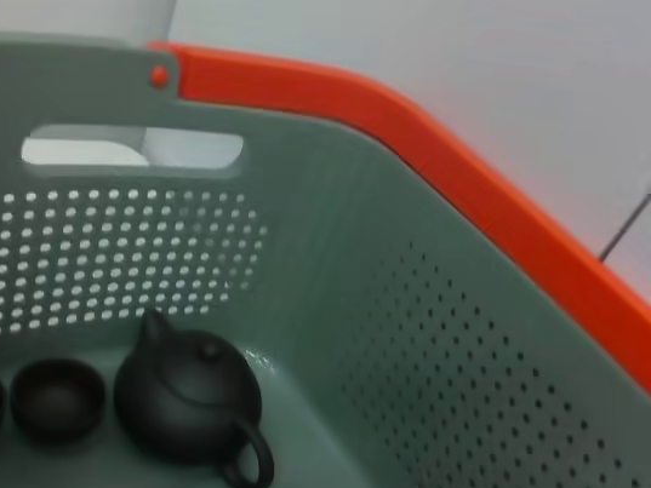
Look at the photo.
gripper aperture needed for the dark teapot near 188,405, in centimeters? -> Best guess: 8.0cm.
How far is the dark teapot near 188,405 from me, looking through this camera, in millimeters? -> The dark teapot near 188,405 sits about 370mm away.
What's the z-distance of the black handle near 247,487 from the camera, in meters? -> Maybe 0.384m.
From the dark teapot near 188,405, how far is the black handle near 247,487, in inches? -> Looks like 2.2in.
